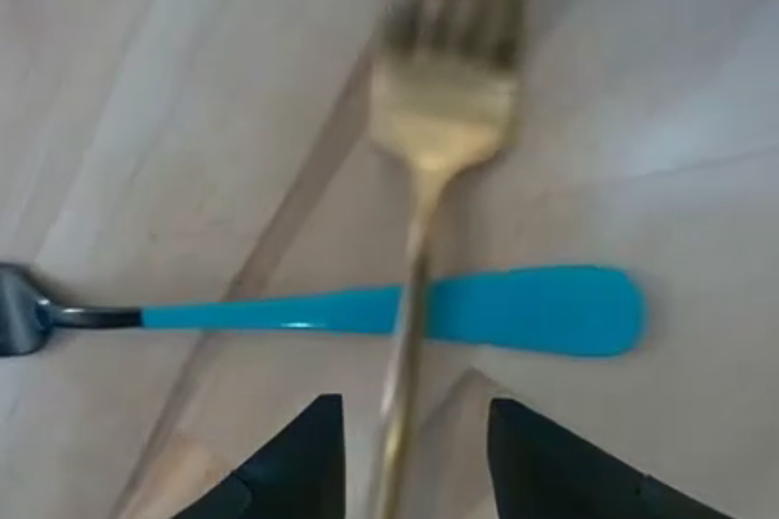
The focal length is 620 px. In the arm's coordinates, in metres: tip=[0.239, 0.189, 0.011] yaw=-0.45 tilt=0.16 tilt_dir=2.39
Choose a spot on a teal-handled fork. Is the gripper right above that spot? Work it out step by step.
Teal-handled fork: at (318, 314)
Going straight down, the gripper lands at: (425, 379)
Offset right in the picture ~ -0.021 m
Offset up in the picture ~ 0.014 m
Picture right, in the arm's axes = (cos(yaw), sin(yaw)) = (cos(-0.45), sin(-0.45)) = (0.900, -0.435)
Picture up, in the arm's axes = (-sin(yaw), cos(yaw)) = (0.435, 0.900)
Move = offset right * picture right + offset up * picture up = -0.021 * (0.900, -0.435) + 0.014 * (0.435, 0.900) = (-0.013, 0.022) m
Target = tip + move = (0.239, 0.189) + (-0.013, 0.022) = (0.226, 0.211) m
Distance to move = sqrt((-0.013)**2 + 0.022**2) = 0.026 m
Lined up (within 0.02 m)? 0.026 >= 0.02, so no
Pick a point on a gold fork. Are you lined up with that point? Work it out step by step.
Gold fork: at (418, 253)
Going straight down, the gripper lands at: (425, 379)
Offset right in the picture ~ -0.002 m
Offset up in the picture ~ 0.027 m
Picture right, in the arm's axes = (cos(yaw), sin(yaw)) = (cos(-0.45), sin(-0.45)) = (0.900, -0.435)
Picture up, in the arm's axes = (-sin(yaw), cos(yaw)) = (0.435, 0.900)
Move = offset right * picture right + offset up * picture up = -0.002 * (0.900, -0.435) + 0.027 * (0.435, 0.900) = (0.010, 0.025) m
Target = tip + move = (0.239, 0.189) + (0.010, 0.025) = (0.249, 0.214) m
Distance to move = sqrt(0.010**2 + 0.025**2) = 0.027 m
Lined up (within 0.02 m)? 0.027 >= 0.02, so no
